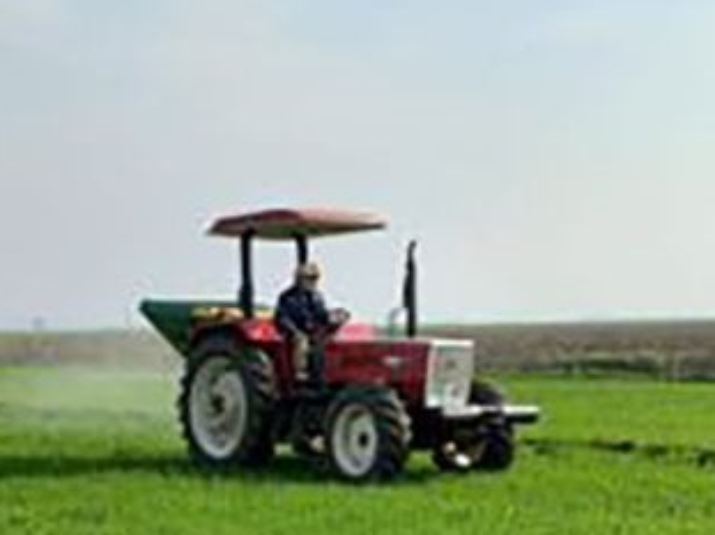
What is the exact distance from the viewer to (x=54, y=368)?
1786 inches

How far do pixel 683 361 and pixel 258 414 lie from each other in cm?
3859

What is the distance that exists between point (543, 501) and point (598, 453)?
493 centimetres

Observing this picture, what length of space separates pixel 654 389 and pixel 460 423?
18371 millimetres

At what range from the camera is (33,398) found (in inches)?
1186

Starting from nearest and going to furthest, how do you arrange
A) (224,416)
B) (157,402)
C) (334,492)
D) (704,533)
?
(704,533) < (334,492) < (224,416) < (157,402)

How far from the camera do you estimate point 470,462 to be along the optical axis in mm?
15916

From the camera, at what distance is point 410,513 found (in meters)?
12.4

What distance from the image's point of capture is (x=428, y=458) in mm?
16993

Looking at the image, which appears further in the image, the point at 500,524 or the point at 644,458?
the point at 644,458

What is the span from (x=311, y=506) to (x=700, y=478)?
13.3 ft

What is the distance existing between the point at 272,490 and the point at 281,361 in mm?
2154

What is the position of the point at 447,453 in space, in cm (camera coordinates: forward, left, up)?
(1576, -79, -165)

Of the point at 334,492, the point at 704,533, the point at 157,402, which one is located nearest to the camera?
the point at 704,533

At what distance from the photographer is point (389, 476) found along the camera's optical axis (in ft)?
47.8

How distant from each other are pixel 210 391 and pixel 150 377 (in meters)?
15.6

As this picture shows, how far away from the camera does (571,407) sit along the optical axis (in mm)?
27202

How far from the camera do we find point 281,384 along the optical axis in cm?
1575

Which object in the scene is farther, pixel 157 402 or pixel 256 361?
pixel 157 402

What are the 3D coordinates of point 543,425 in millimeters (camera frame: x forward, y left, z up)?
(22735, -2359, -2020)

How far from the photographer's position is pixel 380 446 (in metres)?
14.4

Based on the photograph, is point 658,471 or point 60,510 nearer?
point 60,510

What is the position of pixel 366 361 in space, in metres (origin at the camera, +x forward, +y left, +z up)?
(15.19, -0.08, -0.81)
